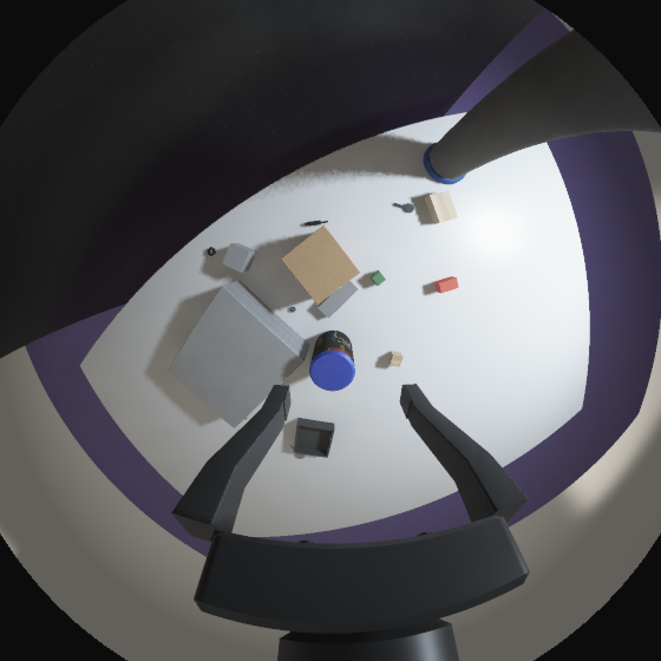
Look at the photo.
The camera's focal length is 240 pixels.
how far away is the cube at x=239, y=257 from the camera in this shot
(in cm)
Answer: 39.3cm.
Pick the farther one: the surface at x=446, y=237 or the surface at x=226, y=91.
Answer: The surface at x=446, y=237.
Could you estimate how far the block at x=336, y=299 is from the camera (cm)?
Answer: 43.7cm.
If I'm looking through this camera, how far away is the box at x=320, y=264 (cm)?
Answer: 35.7cm.
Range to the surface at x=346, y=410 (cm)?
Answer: 53.0cm.
